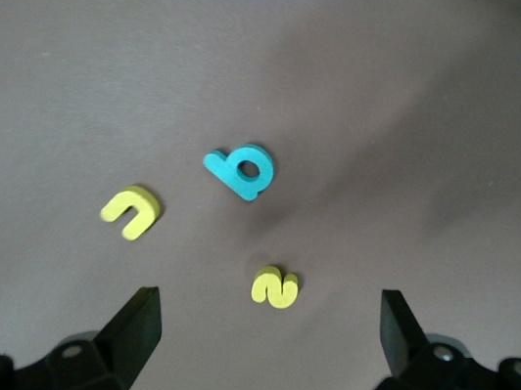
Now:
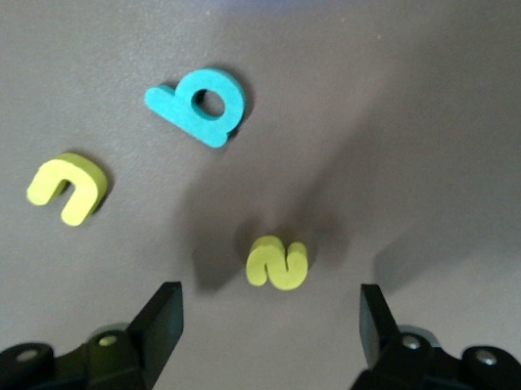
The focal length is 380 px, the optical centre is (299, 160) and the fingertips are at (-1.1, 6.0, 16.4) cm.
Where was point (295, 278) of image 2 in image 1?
[287, 300]
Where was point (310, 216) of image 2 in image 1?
[305, 256]
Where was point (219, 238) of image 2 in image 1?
[235, 263]
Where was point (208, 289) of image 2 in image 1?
[220, 301]
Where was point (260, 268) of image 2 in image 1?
[262, 289]
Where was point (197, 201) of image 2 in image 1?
[225, 234]
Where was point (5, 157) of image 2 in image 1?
[89, 184]
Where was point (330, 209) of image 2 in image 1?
[320, 253]
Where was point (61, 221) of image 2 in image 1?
[121, 235]
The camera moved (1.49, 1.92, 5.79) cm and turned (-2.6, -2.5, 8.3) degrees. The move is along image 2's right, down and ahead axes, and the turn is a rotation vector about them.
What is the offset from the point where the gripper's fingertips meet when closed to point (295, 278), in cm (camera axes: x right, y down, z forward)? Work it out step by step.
Same point in image 1: (287, 300)
Lens distortion: small
With the camera's turn undone = (287, 300) rotated by (2.6, 2.5, -8.3) degrees = (322, 280)
Disparity in x = 322 - 295 = 27 px
Pixels from centre = 322 - 299 = 23 px
Depth = (focal length * move right - pixels from centre * move ahead) / disparity = (380 * 1.49 - 23 * 5.79) / 27 = (566.2 - 133.17) / 27 = 433.03 / 27 = 16.0 cm
Right of the camera = (x - centre x) * depth / focal length = (295 - 299) * 16.0 / 380 = -0.2 cm
Down from the camera = (y - centre y) * depth / focal length = (278 - 160) * 16.0 / 380 = 5.0 cm
From the fingertips = (right, down, depth) - fingertips = (-0.2, 5.0, 16.0) - (-1.1, 6.0, 16.4) = (0.9, -1.0, -0.4) cm
Between the fingers? maybe
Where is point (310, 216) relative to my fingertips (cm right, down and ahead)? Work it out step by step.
Same point in image 1: (305, 256)
Lens distortion: small
With the camera's turn undone = (305, 256) rotated by (2.6, 2.5, -8.3) degrees = (334, 235)
Disparity in x = 334 - 310 = 24 px
Pixels from centre = 334 - 299 = 35 px
Depth = (focal length * move right - pixels from centre * move ahead) / disparity = (380 * 1.49 - 35 * 5.79) / 24 = (566.2 - 202.65) / 24 = 363.55 / 24 = 15.1 cm
Right of the camera = (x - centre x) * depth / focal length = (310 - 299) * 15.1 / 380 = 0.4 cm
Down from the camera = (y - centre y) * depth / focal length = (216 - 160) * 15.1 / 380 = 2.2 cm
From the fingertips = (right, down, depth) - fingertips = (0.4, 2.2, 15.1) - (-1.1, 6.0, 16.4) = (1.5, -3.8, -1.3) cm
Between the fingers? no
